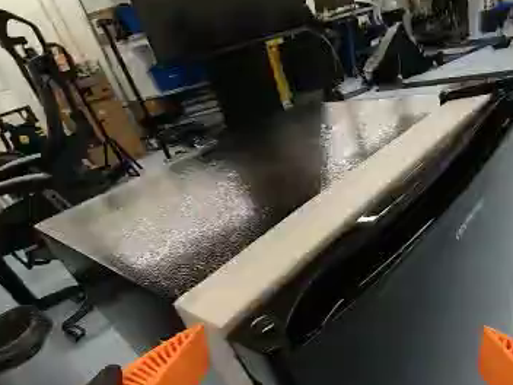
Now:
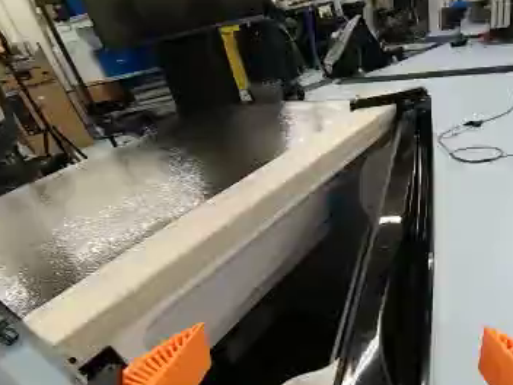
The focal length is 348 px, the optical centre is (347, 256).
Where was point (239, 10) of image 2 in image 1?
[283, 23]
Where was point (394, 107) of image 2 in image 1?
[489, 96]
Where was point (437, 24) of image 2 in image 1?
[478, 27]
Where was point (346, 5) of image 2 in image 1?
[386, 12]
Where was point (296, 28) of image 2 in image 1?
[336, 38]
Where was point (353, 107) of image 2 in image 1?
[443, 99]
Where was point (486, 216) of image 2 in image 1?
out of view
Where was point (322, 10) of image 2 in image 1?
[361, 20]
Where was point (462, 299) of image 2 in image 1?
out of view
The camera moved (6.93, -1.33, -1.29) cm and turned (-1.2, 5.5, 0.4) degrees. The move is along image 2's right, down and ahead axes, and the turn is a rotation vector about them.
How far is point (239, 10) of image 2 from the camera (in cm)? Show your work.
Match in image 1: (283, 23)
Lens distortion: small
With the camera's turn undone = (283, 23) rotated by (1.2, -5.5, -0.4) degrees = (245, 7)
Parallax in x = 245 - 239 = 6 px, too small to triangulate
Depth by eye ≈ 333.1 cm
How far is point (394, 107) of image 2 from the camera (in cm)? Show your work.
Match in image 1: (489, 96)
Lens distortion: small
With the camera's turn undone = (489, 96) rotated by (1.2, -5.5, -0.4) degrees = (451, 92)
Parallax in x = 451 - 394 = 57 px
Pixels from centre = 451 - 347 = 104 px
Depth = (focal length × move right - pixels from centre × move ahead) / parallax = (348 × 6.93 - 104 × (-1.29)) / 57 = (2411.64 - (-134.16)) / 57 = 2545.8 / 57 = 44.7 cm
